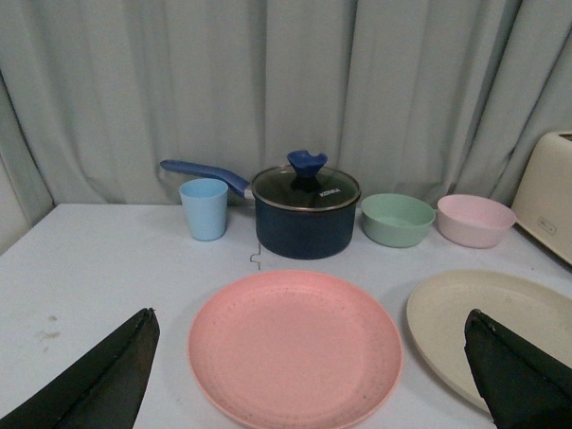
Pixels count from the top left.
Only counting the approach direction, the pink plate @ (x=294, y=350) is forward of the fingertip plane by 225 mm.
